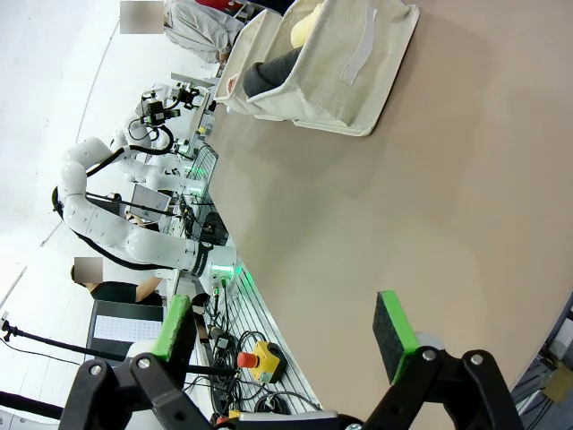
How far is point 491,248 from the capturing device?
0.764 feet

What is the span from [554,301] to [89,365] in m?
0.272

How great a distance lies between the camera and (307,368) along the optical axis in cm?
40.8

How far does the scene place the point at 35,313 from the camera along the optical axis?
2.982 m

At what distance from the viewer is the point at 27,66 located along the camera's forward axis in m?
3.716

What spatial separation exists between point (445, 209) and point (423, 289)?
80 millimetres

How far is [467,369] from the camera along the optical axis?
8.7cm

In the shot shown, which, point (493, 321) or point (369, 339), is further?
point (369, 339)

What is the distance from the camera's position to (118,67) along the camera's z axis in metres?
4.534

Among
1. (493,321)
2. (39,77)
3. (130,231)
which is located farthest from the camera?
(39,77)

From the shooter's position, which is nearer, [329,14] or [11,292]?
[329,14]

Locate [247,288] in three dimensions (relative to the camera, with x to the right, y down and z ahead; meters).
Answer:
(-0.128, 0.217, 1.034)

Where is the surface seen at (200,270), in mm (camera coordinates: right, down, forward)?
(-317, 180, 1162)

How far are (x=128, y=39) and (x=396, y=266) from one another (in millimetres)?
5884

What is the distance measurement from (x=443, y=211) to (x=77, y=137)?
18.984ft

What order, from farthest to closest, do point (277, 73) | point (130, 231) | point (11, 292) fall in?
point (11, 292)
point (130, 231)
point (277, 73)

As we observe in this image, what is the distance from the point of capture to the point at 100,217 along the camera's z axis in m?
0.957

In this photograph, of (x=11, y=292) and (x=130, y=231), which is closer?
(x=130, y=231)

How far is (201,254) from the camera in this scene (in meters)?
1.153

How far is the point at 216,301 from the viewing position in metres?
1.243

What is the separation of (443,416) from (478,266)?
13.3 centimetres

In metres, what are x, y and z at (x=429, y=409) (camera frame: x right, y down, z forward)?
(0.126, 0.167, 0.235)

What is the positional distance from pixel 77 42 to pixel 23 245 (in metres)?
3.432
